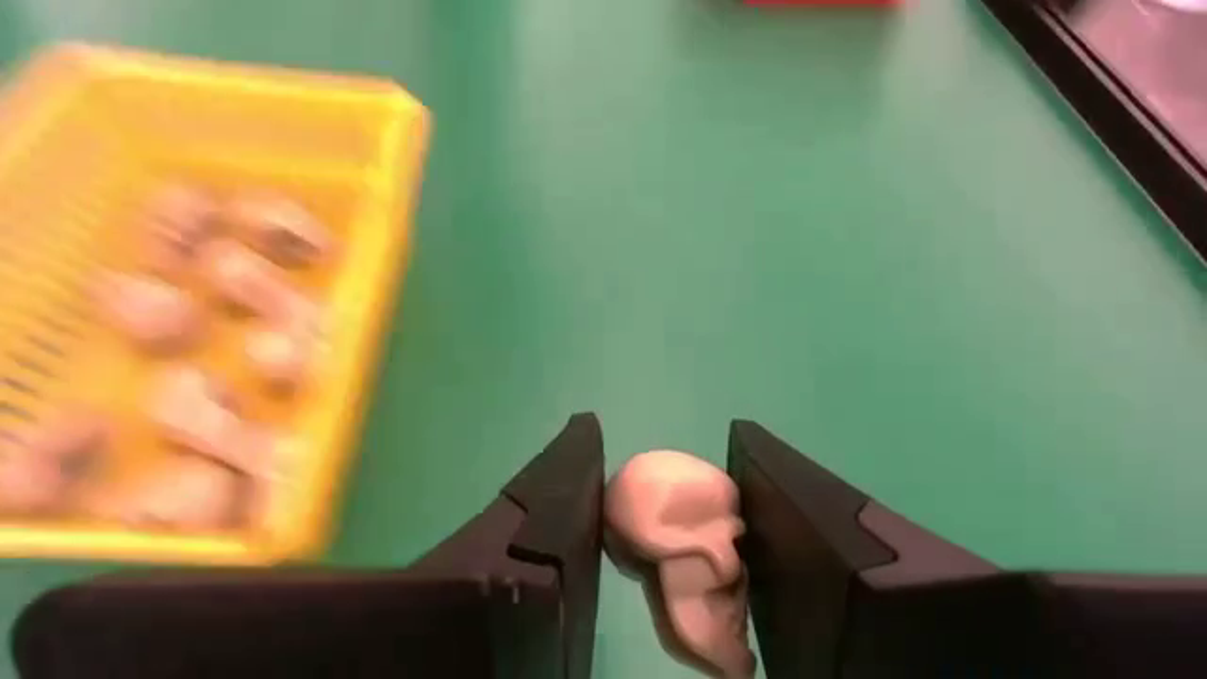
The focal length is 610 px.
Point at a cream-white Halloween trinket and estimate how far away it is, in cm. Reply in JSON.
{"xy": [674, 538], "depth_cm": 8.5}
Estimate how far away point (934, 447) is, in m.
0.23
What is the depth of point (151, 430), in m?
0.18
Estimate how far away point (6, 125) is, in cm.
18.4
